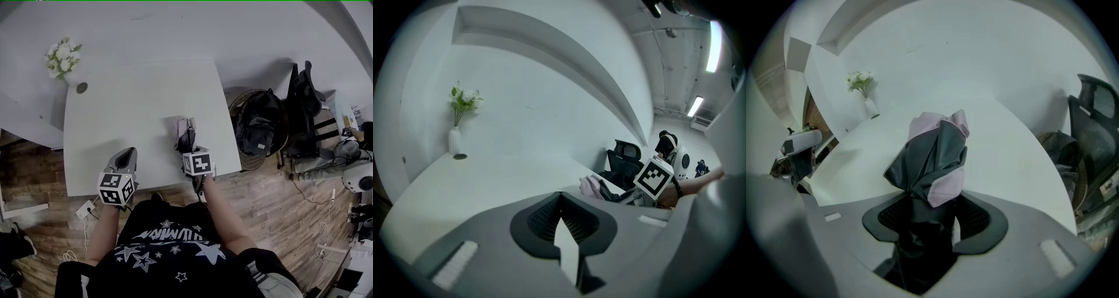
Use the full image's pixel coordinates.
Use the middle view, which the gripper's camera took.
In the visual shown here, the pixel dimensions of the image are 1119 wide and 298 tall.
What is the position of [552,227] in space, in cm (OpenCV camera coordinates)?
(-0.8, 9.2, 8.2)

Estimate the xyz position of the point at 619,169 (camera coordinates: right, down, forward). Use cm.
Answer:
(68.0, 23.7, 86.5)

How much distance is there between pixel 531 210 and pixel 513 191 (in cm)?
20.3

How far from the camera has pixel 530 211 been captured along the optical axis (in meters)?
0.06

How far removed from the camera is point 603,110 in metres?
0.79

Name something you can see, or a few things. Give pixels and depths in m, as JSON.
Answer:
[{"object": "umbrella", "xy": [591, 186], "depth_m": 0.245}]

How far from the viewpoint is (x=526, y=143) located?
49.7cm

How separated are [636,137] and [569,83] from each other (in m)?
2.23

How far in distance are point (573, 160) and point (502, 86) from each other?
654mm

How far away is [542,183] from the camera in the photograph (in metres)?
0.30

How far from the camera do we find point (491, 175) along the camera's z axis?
0.25 m

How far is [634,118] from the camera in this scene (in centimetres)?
109.6

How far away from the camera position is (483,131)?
0.36 metres

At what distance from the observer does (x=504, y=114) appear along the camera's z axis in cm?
39.1

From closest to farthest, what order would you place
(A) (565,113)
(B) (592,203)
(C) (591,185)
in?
1. (B) (592,203)
2. (C) (591,185)
3. (A) (565,113)

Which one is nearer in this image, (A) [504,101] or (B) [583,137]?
(A) [504,101]

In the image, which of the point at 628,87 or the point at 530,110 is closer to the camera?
the point at 530,110

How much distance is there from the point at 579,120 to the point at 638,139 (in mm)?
2433
